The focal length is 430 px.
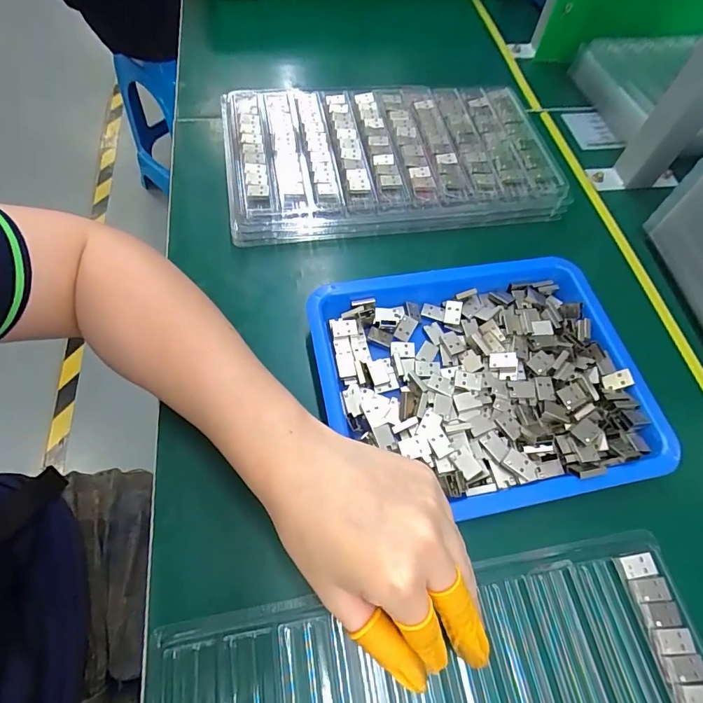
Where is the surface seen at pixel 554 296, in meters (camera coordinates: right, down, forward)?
(0.162, -0.044, 0.343)

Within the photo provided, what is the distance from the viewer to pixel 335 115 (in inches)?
15.81

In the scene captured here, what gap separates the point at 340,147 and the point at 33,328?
27.7cm

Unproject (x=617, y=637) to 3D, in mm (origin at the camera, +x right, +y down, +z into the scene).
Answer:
(149, 160, 241)

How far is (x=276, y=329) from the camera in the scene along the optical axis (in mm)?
328

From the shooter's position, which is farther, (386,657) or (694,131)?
(694,131)

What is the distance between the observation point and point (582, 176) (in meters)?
0.428

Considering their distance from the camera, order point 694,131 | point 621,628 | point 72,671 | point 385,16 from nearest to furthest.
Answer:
point 621,628 → point 72,671 → point 694,131 → point 385,16

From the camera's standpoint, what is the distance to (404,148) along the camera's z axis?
38.8 cm

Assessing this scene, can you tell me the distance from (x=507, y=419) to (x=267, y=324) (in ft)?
0.606

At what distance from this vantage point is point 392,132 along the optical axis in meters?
0.395

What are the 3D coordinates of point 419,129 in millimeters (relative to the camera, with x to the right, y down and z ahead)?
(64, -207, 402)

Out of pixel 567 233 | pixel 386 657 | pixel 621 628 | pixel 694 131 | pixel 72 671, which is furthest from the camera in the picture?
pixel 567 233

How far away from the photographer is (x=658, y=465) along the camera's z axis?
26.5 centimetres

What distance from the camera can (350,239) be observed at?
14.49 inches

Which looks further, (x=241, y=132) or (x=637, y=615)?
(x=241, y=132)

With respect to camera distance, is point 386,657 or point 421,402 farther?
point 421,402

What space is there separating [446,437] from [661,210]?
11.47 inches

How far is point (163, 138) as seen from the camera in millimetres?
1356

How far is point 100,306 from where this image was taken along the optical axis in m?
0.275

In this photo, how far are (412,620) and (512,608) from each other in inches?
3.76

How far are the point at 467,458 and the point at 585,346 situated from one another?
12.5 centimetres

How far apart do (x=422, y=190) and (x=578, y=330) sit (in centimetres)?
16.9
